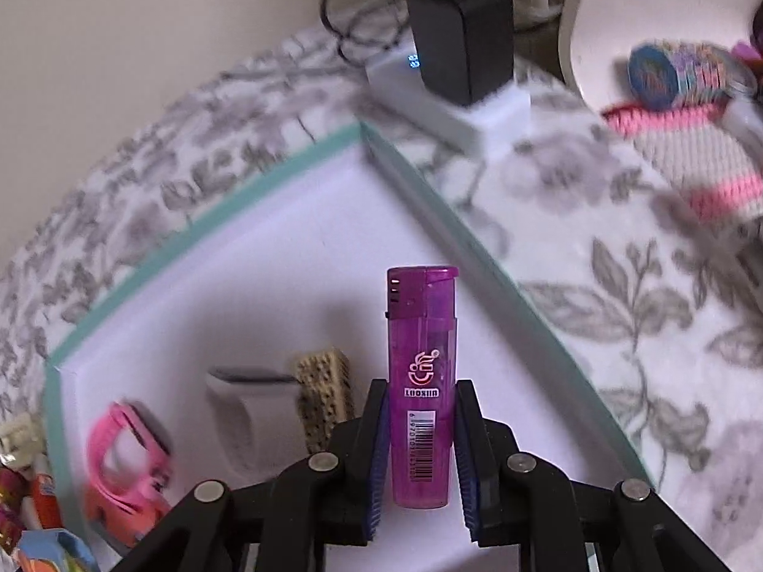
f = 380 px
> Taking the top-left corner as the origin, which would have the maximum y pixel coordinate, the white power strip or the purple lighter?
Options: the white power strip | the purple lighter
the purple lighter
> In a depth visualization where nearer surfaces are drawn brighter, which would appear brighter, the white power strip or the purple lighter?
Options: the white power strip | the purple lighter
the purple lighter
